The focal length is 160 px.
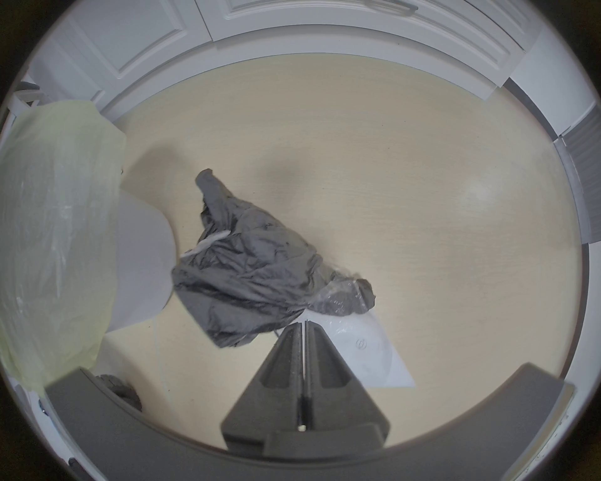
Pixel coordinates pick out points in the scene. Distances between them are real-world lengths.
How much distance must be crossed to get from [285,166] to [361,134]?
4.95 inches

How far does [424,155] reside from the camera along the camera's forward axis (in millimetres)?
194

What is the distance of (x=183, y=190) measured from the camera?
215 mm

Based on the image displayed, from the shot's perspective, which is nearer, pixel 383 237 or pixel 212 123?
pixel 383 237

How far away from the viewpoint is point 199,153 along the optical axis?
22.4cm

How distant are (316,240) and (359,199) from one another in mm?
75

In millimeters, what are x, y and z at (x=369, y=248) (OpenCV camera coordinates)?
(81, 9, 180)

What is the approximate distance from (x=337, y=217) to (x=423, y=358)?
22.2 centimetres

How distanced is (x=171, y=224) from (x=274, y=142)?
0.198 m

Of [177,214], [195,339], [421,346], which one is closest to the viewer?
[421,346]

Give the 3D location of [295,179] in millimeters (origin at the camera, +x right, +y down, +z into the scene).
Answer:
(-5, -78, 200)

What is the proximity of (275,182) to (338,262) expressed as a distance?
0.418 ft

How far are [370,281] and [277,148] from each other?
213 mm

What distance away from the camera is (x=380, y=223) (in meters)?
0.183

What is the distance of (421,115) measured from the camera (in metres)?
0.208

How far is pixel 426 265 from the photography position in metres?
0.171

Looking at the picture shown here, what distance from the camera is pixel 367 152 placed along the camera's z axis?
7.86 inches

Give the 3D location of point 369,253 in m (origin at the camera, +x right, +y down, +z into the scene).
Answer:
(0.081, 0.014, 0.179)

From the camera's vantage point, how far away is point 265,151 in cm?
21.1

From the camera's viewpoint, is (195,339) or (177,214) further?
(177,214)

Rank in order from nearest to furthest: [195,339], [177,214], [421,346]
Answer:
1. [421,346]
2. [195,339]
3. [177,214]

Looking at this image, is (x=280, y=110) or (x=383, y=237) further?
(x=280, y=110)

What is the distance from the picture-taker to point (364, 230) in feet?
0.602
